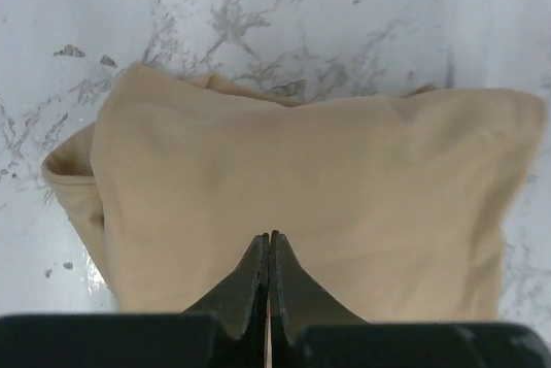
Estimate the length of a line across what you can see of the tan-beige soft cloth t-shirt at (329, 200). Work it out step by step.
True size ≈ 25.5 cm
Edges: (48, 181), (504, 213)
Apparent size = √((504 - 48)² + (213 - 181)²) = 457 px
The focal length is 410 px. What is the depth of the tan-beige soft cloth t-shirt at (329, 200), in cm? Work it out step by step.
Distance from the camera = focal length × true size / apparent size = 410 × 25.5 / 457 = 22.9 cm
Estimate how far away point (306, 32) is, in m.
0.25
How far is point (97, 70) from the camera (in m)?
0.23
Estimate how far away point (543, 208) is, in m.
0.31
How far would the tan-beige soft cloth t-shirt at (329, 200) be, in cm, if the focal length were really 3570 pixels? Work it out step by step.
Distance from the camera = focal length × true size / apparent size = 3570 × 25.5 / 457 = 199.2 cm
